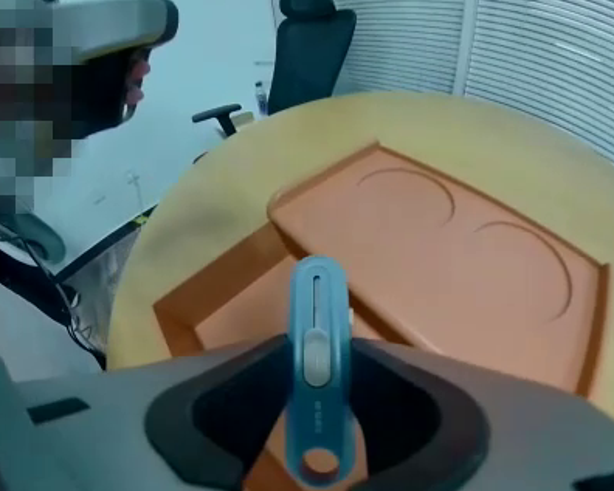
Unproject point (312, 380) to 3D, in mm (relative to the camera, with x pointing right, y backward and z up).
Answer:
(2, -95, -59)

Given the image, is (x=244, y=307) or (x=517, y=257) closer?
(x=517, y=257)

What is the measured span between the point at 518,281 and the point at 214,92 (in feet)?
5.967

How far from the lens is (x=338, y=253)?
15.7 centimetres

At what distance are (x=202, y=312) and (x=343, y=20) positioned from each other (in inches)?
37.44

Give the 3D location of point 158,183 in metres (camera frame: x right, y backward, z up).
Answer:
(-1.082, -1.528, 0.432)

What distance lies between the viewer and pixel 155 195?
61.79 inches

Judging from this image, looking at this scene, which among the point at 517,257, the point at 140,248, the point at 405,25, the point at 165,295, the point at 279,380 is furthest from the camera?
the point at 405,25

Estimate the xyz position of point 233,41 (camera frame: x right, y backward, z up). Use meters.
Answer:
(-0.513, -1.189, 1.325)

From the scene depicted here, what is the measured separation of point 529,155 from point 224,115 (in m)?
1.215

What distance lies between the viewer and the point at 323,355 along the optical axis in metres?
0.099

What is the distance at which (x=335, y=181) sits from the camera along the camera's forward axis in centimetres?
20.5

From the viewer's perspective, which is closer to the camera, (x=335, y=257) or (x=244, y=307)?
(x=335, y=257)

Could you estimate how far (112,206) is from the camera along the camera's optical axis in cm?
139.2

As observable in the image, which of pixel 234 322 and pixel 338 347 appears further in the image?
pixel 234 322

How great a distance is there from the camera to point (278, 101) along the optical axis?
1043 millimetres

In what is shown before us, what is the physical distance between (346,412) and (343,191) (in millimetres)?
161

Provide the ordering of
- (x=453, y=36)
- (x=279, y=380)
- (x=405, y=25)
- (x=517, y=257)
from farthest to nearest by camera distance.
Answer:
(x=405, y=25) > (x=453, y=36) > (x=517, y=257) > (x=279, y=380)

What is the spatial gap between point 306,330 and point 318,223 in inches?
3.66

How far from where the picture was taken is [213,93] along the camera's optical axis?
4.499 feet

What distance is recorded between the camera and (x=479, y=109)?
1.589 feet

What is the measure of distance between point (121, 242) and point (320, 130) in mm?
1823

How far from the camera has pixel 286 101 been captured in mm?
995
